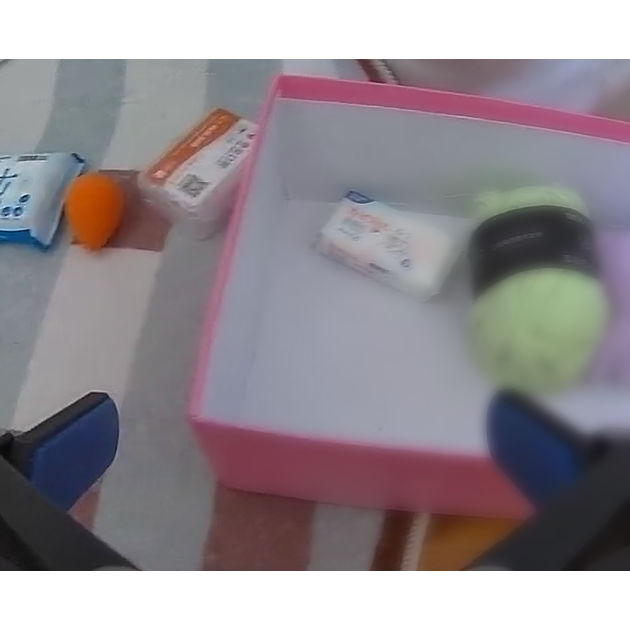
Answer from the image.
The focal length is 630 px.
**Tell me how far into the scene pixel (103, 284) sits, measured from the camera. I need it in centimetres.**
40.3 cm

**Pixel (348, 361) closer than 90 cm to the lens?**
yep

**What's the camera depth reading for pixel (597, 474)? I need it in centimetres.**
8.4 cm

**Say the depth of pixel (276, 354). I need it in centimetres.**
37.7 cm

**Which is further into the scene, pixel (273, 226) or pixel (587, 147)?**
pixel (273, 226)

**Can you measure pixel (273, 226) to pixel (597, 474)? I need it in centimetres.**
33.1 cm

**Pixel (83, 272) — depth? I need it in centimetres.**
40.7 cm

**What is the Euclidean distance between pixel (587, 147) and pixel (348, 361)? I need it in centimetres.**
19.3 cm

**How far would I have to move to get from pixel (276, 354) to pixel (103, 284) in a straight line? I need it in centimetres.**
12.7 cm

